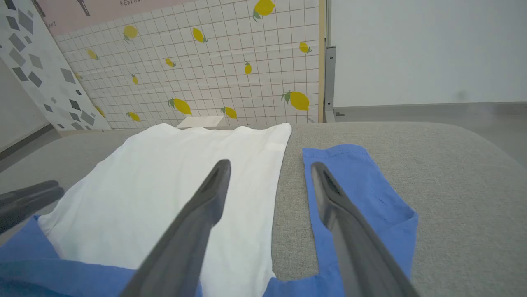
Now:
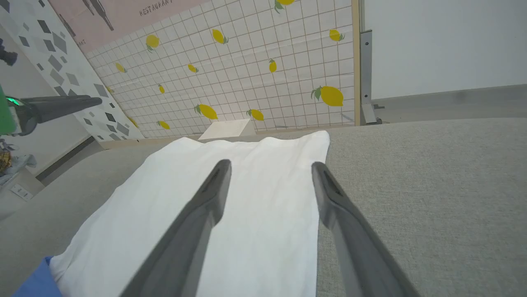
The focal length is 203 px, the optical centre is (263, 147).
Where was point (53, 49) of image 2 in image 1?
[17, 28]
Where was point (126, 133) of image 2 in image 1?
[90, 123]
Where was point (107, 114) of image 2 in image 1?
[71, 101]
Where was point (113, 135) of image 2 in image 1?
[75, 124]
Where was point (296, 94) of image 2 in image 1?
[268, 96]
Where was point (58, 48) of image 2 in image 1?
[23, 27]
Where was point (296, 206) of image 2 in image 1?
[261, 175]
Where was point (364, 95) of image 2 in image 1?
[327, 103]
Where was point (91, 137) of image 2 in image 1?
[49, 125]
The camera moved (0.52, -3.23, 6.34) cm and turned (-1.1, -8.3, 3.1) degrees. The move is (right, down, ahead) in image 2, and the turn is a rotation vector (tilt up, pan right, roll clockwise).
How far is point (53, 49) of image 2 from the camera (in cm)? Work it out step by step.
In image 1: (17, 28)
Lens distortion: too large to triangulate
Estimated depth ≈ 105.7 cm
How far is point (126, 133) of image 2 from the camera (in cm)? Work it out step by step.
In image 1: (90, 123)
Lens distortion: small
Corrected for the turn = (90, 123) rotated by (1.1, 8.3, -3.1) degrees = (134, 129)
Shift in x = 134 - 126 = 8 px, too small to triangulate
Estimated depth ≈ 135.5 cm
